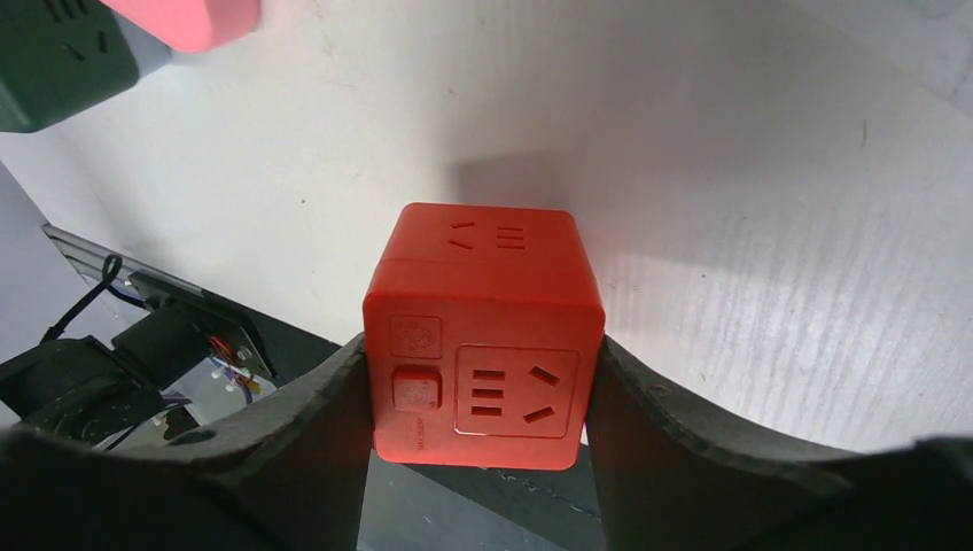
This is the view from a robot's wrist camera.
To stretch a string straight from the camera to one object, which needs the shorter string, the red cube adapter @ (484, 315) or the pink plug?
The red cube adapter

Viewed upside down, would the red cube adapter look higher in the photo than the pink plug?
Yes

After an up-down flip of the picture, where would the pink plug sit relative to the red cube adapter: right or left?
Left

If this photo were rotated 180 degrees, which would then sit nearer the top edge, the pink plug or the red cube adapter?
The red cube adapter

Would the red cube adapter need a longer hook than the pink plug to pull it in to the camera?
No

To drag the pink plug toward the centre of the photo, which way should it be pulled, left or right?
Right

